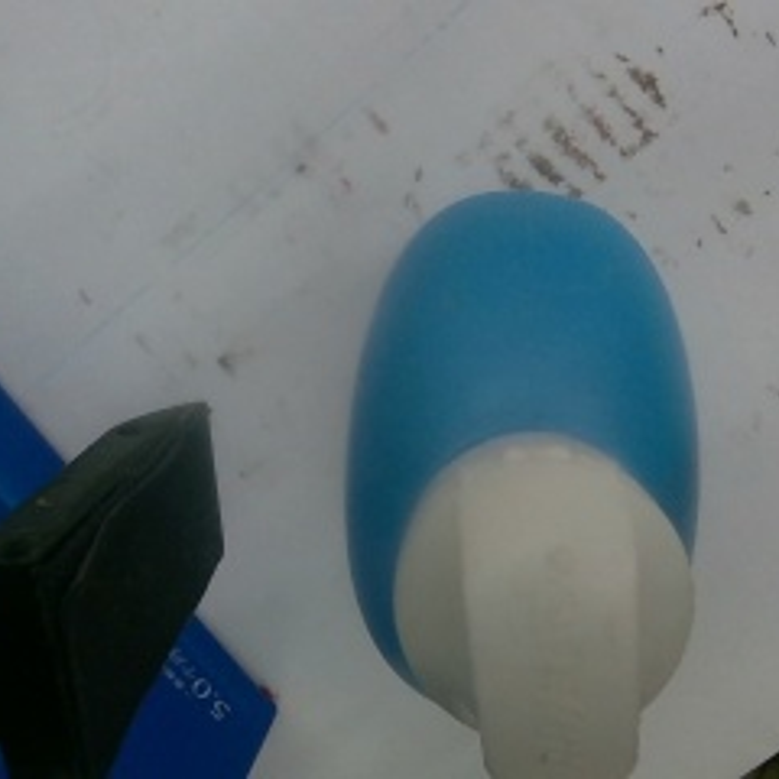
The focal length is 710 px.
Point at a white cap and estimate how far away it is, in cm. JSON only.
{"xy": [546, 572], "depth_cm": 6.8}
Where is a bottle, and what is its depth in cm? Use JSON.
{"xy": [520, 446], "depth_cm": 8.1}
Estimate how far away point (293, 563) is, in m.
0.275
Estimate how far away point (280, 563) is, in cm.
27.5
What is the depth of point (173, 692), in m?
0.240
